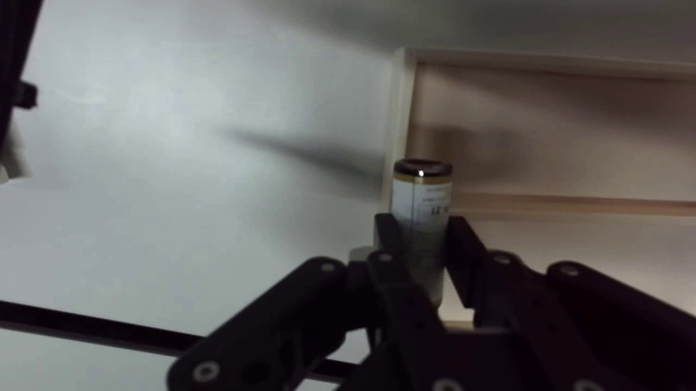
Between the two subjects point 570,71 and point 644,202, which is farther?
point 644,202

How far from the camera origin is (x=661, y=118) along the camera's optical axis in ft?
0.817

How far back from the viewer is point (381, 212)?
0.246 meters

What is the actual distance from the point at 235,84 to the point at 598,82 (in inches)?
8.33

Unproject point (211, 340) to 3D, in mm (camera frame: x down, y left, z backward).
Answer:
(32, 31, -89)

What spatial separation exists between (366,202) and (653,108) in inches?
7.36

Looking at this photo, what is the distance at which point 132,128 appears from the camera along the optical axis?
21.7 cm

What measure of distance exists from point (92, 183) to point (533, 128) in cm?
25.8

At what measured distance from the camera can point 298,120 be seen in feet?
0.741

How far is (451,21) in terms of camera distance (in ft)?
0.718

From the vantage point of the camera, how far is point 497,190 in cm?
25.2

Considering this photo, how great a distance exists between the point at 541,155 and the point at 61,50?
27.3 cm

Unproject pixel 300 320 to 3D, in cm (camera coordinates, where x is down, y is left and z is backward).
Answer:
(3.1, 1.2, -10.0)

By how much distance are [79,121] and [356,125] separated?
0.150 m

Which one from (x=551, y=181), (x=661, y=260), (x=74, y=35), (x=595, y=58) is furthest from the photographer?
(x=661, y=260)

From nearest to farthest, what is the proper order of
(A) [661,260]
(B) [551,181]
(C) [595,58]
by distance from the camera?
(C) [595,58]
(B) [551,181]
(A) [661,260]

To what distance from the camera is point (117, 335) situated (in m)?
0.253

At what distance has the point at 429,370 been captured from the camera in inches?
2.88

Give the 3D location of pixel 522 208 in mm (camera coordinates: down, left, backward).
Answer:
(7, -110, -255)

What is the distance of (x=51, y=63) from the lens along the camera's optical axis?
0.668 ft

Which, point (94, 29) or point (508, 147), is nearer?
point (94, 29)

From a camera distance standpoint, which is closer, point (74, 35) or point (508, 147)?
point (74, 35)

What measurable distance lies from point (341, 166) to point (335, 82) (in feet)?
0.158
